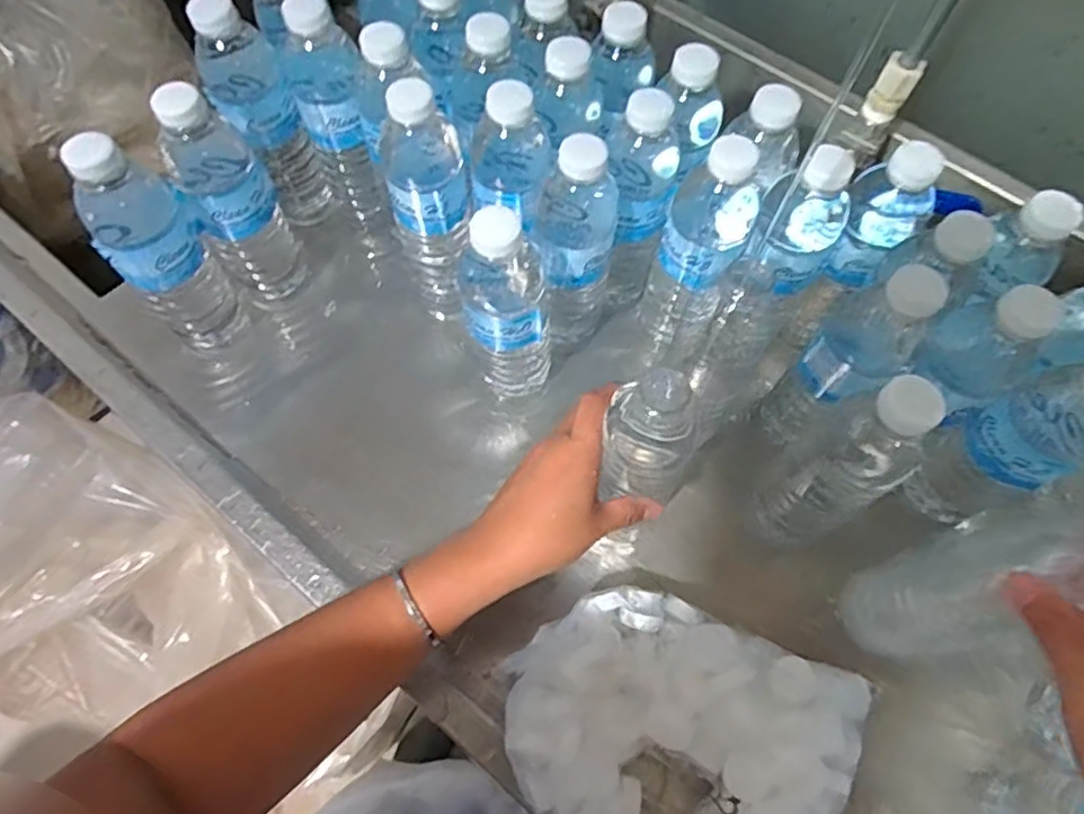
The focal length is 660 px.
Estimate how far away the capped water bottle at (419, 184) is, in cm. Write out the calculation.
Opposite edges: (395, 80), (459, 314)
Actual size ≈ 19.0 cm
Apparent size = √((459 − 395)² + (314 − 80)²) = 243 px
Distance = focal length × actual size / apparent size = 660 × 19.0 / 243 = 51.6 cm
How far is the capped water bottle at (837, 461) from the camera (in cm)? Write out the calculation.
Opposite edges: (756, 532), (943, 396)
Actual size ≈ 15.1 cm
Apparent size = √((943 − 756)² + (532 − 396)²) = 231 px
Distance = focal length × actual size / apparent size = 660 × 15.1 / 231 = 43.1 cm
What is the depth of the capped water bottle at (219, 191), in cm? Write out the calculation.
Opposite edges: (160, 85), (296, 292)
Actual size ≈ 19.7 cm
Apparent size = √((296 − 160)² + (292 − 85)²) = 248 px
Distance = focal length × actual size / apparent size = 660 × 19.7 / 248 = 52.4 cm
